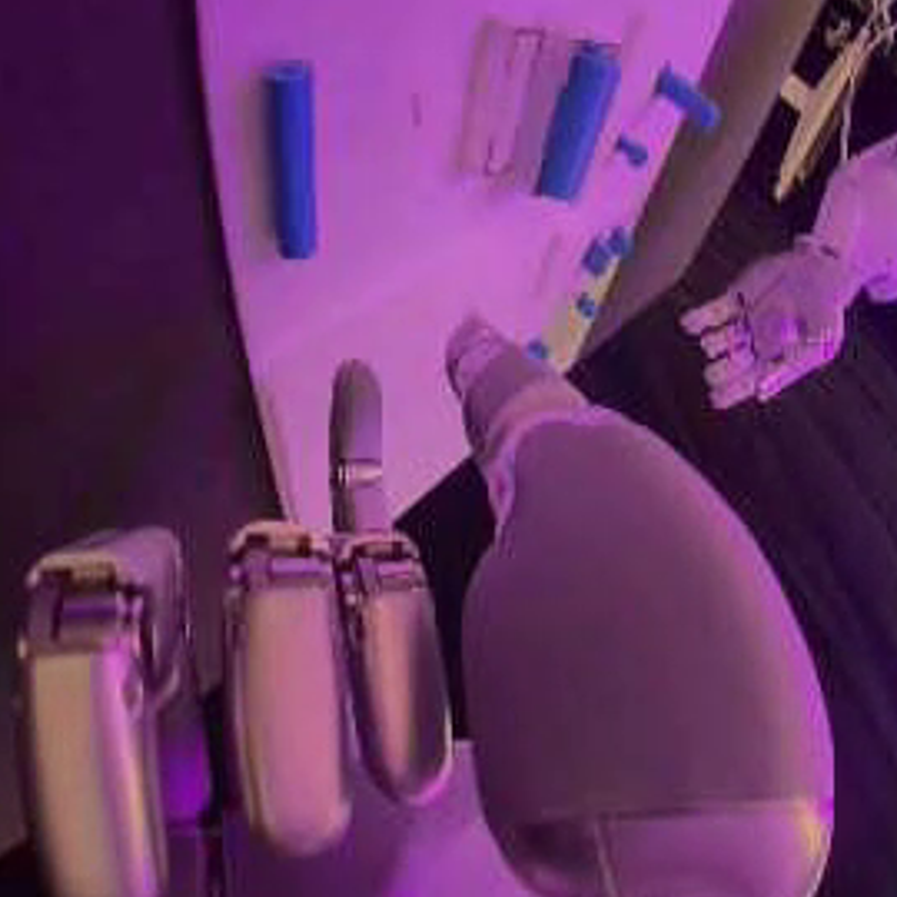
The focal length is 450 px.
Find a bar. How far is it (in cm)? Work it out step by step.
Location: (290, 154)
Opposite edges: (287, 61), (294, 257)
Size in pixels = sqrt((294 - 287)^2 + (257 - 61)^2) = 196 px
True size ≈ 5.1 cm
Distance from the camera = focal length * true size / size in pixels = 450 * 5.1 / 196 = 11.7 cm
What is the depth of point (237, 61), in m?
0.09
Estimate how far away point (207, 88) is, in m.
0.09
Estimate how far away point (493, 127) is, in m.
0.17
